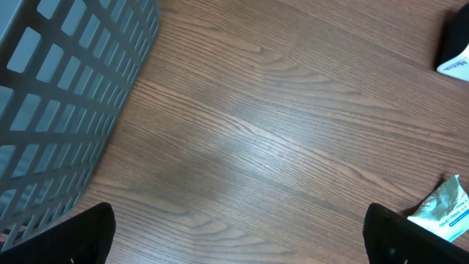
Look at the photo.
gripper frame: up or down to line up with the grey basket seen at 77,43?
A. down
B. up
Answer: B
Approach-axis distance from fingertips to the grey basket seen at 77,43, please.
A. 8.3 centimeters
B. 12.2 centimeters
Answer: B
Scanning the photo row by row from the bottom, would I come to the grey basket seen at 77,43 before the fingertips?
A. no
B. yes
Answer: A
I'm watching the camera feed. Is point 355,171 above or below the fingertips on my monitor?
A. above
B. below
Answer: A
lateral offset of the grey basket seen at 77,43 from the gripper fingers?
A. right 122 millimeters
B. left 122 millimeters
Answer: B
